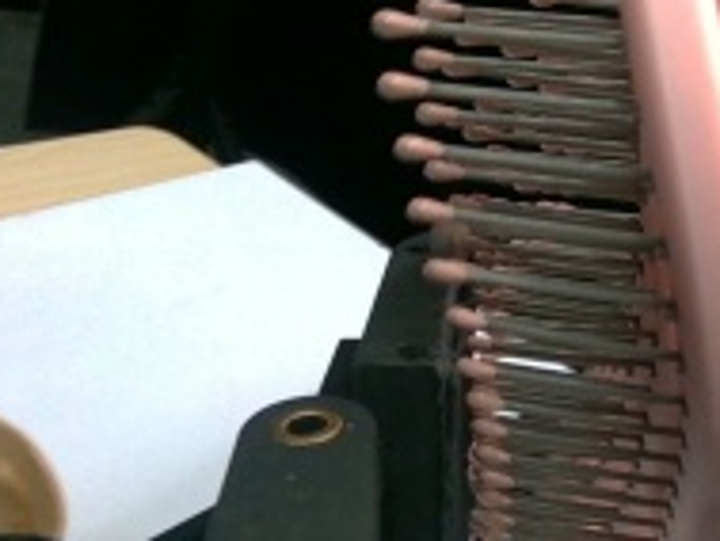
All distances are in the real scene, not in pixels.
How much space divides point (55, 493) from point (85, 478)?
112 mm

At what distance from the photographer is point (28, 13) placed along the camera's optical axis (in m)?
2.292

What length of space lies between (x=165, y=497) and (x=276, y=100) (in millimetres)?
1360

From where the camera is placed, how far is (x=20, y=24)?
231.1cm

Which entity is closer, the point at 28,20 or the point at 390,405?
the point at 390,405

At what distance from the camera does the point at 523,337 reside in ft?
0.277

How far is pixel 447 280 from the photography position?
89mm

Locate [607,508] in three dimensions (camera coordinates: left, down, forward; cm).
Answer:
(-2.6, 2.5, 8.5)

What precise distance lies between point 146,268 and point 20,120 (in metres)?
1.573

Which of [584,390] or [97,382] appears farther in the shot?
[97,382]

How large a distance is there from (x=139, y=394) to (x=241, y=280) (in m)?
0.121

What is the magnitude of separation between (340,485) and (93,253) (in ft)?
1.517

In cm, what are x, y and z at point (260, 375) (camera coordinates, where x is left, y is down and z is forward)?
(5.0, 5.6, 46.0)

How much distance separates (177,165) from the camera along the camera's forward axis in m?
0.657

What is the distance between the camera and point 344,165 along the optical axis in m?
1.613

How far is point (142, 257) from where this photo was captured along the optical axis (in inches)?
20.27

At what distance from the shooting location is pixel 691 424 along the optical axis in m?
0.073

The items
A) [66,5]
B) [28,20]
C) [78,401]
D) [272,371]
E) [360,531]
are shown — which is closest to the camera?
[360,531]

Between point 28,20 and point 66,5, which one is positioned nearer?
point 66,5

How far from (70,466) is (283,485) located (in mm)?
338

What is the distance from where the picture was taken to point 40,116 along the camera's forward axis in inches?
65.53

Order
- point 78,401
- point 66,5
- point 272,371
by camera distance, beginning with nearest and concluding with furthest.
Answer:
point 78,401 < point 272,371 < point 66,5

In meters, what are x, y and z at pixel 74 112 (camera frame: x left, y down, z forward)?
(0.527, -0.300, 1.671)
